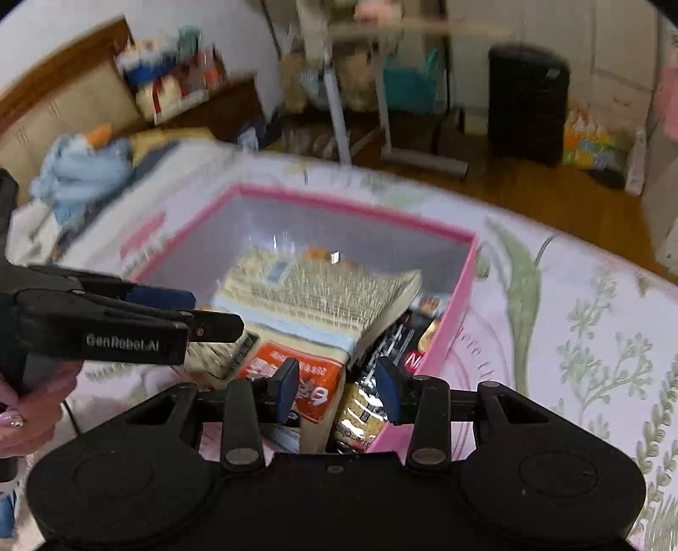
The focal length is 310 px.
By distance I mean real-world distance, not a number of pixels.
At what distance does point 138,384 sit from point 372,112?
1.435m

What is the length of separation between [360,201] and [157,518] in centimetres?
47.0

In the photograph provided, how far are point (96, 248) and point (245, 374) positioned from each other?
0.644 m

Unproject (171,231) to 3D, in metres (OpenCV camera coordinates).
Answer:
(-0.306, -0.120, 0.536)

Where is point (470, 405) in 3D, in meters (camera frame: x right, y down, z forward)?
(0.043, 0.034, 0.088)

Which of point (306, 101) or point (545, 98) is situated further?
point (306, 101)

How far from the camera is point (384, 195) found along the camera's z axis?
46.5 cm

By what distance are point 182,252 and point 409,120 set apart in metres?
1.290

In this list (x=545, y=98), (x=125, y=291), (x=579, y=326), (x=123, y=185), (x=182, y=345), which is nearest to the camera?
(x=182, y=345)

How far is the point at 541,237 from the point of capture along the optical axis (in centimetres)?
35.5

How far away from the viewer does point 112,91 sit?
82.6 centimetres

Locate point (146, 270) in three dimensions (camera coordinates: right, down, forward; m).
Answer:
(-0.204, -0.026, 0.303)

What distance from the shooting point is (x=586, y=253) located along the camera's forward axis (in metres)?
0.322

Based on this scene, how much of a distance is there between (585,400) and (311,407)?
25.7 centimetres

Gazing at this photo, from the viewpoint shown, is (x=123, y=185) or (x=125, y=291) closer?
(x=125, y=291)

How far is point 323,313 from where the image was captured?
8.32 inches

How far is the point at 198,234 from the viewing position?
1.138ft

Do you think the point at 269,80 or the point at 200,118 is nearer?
the point at 200,118

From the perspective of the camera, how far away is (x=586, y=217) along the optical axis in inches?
36.24

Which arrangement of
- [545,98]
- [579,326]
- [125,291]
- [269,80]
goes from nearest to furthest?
[125,291], [579,326], [545,98], [269,80]

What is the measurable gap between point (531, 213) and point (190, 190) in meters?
1.113

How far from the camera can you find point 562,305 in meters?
0.282

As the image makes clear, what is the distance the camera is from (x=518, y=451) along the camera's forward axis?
0.173 ft
